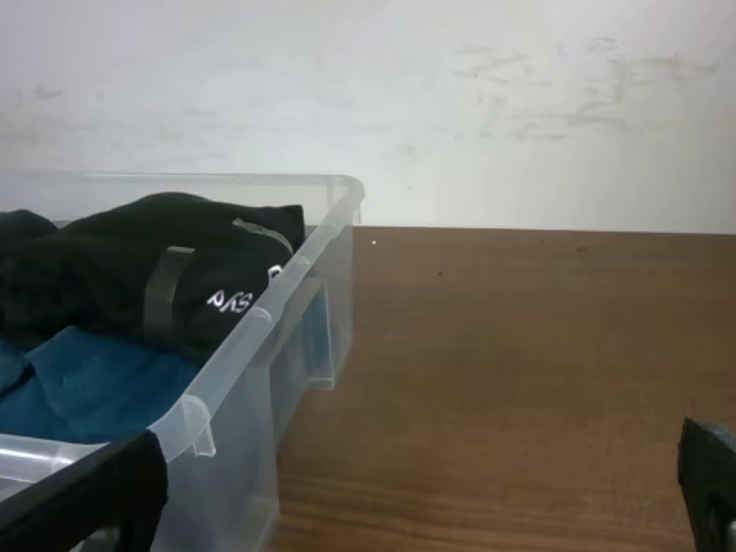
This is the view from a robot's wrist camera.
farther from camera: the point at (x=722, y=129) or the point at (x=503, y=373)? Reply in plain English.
From the camera's viewpoint, the farther of the point at (x=722, y=129) and the point at (x=503, y=373) is the point at (x=722, y=129).
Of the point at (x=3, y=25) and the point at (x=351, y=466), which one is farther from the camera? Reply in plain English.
Out of the point at (x=351, y=466) and the point at (x=3, y=25), the one further from the camera is the point at (x=3, y=25).
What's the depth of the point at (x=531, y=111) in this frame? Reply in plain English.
The camera is separated from the point at (x=531, y=111) by 55.1 cm.
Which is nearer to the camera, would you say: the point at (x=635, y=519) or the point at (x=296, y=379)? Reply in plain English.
Depth-wise, of the point at (x=635, y=519) and the point at (x=296, y=379), the nearer is the point at (x=635, y=519).
